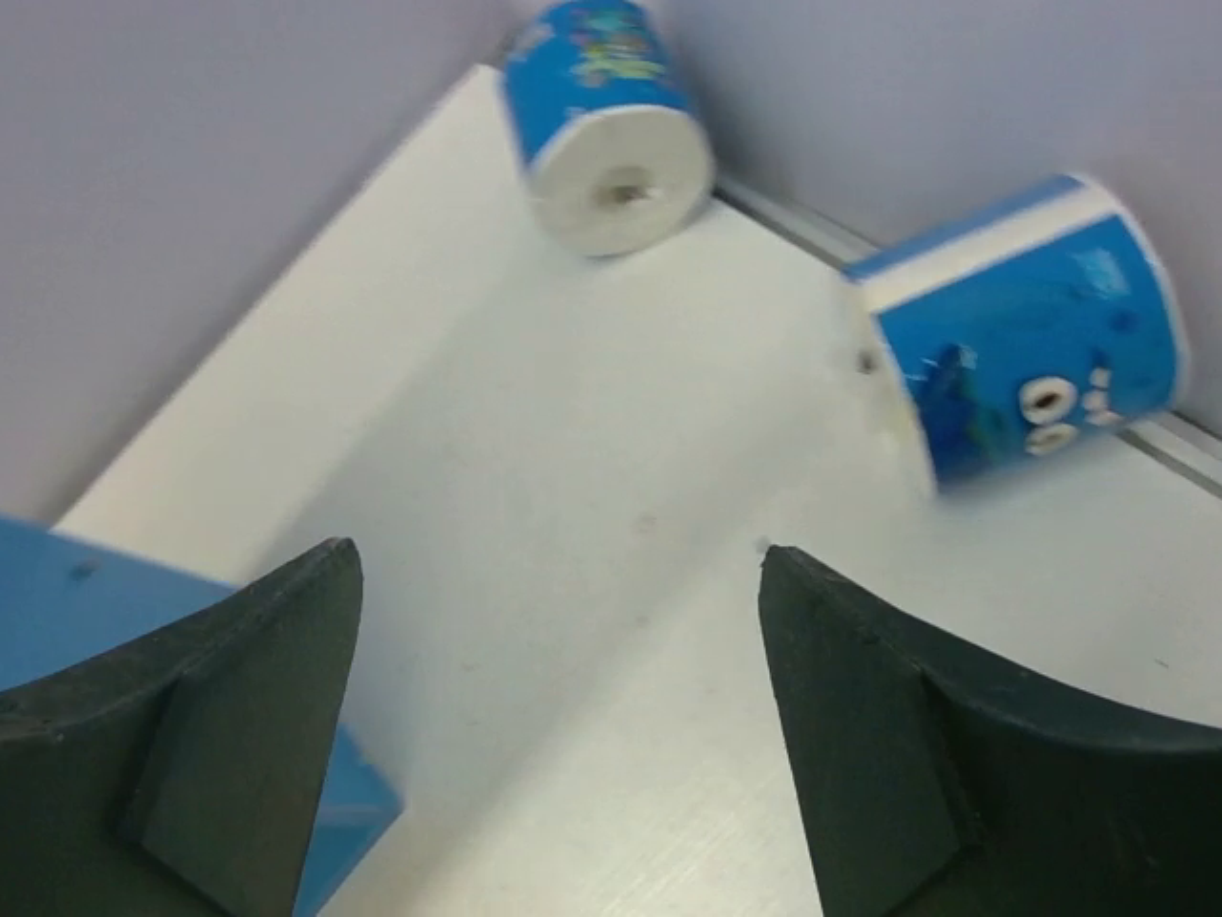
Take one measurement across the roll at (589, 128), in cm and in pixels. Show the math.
True span ≈ 9.8 cm
Opposite edges: (520, 148), (691, 100)
Span in the image = sqrt((691 - 520)^2 + (148 - 100)^2) = 178 px
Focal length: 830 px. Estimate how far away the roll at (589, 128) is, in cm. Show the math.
Depth = focal length * true span / span in the image = 830 * 9.8 / 178 = 45.7 cm
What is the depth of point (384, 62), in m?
0.617
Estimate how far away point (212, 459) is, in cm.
61.4
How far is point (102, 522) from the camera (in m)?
0.637
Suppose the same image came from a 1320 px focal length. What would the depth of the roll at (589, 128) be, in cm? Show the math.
Depth = focal length * true span / span in the image = 1320 * 9.8 / 178 = 72.7 cm
